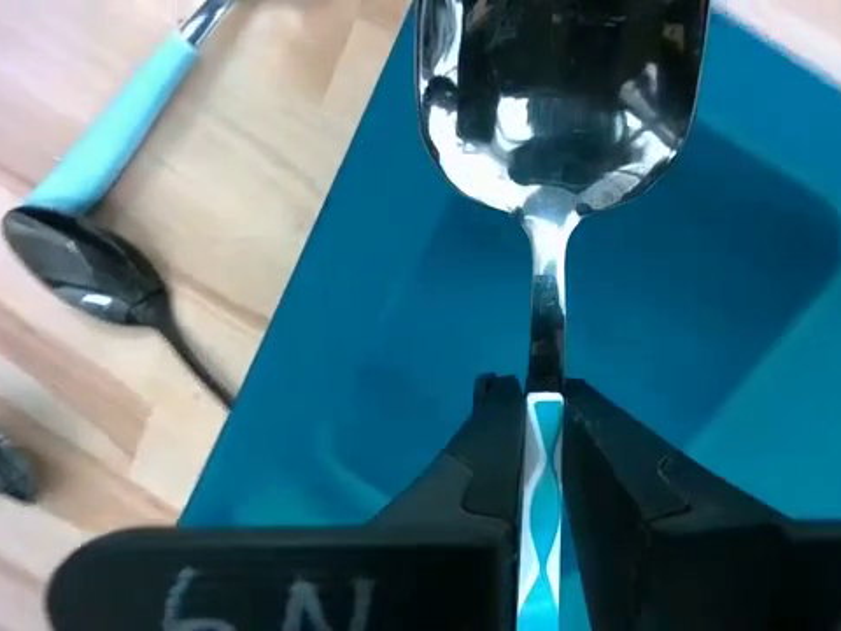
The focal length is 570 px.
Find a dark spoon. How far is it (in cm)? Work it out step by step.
Location: (83, 260)
Edges: (111, 321), (149, 262)
Span in the image = √((149 - 111)² + (321 - 262)²) = 70 px
True span ≈ 2.4 cm
Depth = focal length × true span / span in the image = 570 × 2.4 / 70 = 19.5 cm
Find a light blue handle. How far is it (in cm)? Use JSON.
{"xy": [83, 176], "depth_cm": 18.8}
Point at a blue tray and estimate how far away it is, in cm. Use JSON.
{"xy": [813, 297], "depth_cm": 15.8}
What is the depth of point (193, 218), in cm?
19.3
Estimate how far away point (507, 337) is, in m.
0.18
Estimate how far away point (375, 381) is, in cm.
19.6
